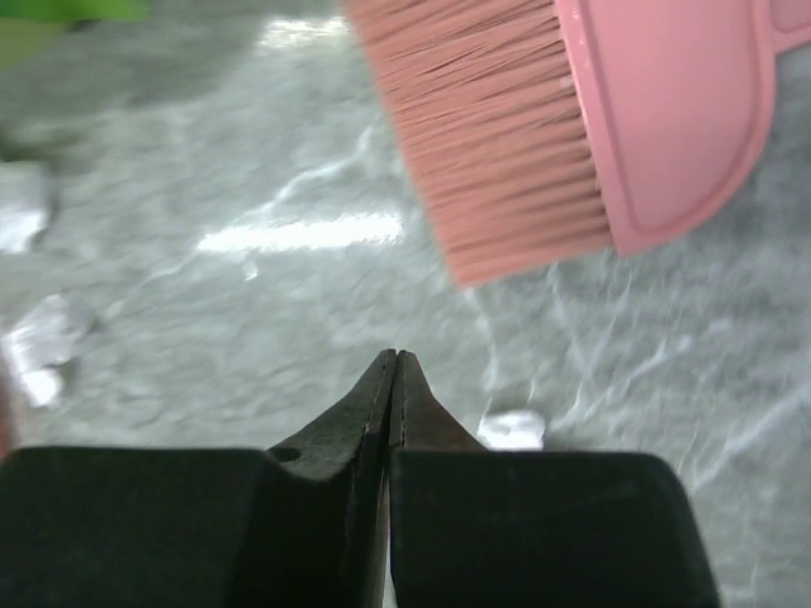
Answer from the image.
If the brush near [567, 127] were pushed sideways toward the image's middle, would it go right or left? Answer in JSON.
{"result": "left"}

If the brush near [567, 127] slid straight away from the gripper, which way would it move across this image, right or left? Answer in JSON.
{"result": "right"}

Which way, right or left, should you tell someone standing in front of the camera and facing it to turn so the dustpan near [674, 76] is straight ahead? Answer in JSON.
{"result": "left"}

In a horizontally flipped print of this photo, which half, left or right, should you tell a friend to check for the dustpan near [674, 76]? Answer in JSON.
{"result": "left"}

